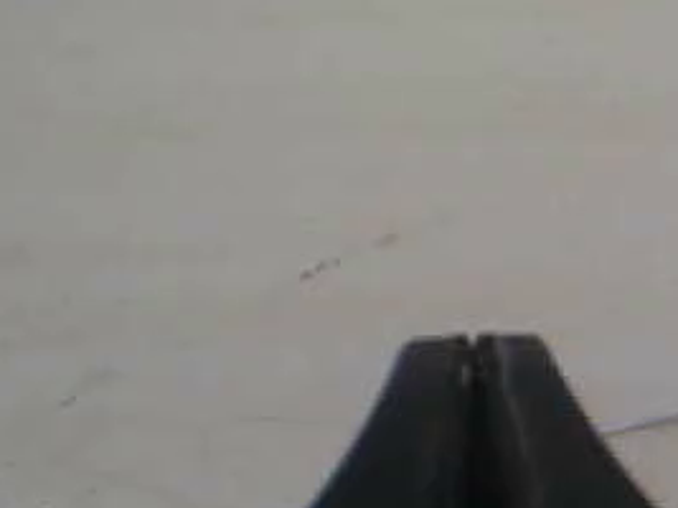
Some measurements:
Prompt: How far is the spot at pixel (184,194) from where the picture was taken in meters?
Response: It's about 0.419 metres away.

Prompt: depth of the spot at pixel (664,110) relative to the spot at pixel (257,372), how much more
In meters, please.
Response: By about 0.080 metres.

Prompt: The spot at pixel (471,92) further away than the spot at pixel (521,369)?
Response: Yes

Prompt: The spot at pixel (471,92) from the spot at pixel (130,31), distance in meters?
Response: Best guess: 0.140 metres.

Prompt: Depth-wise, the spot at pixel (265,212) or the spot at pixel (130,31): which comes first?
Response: Going with the spot at pixel (265,212).

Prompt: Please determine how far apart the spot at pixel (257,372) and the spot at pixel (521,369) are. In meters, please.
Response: About 0.256 metres apart.

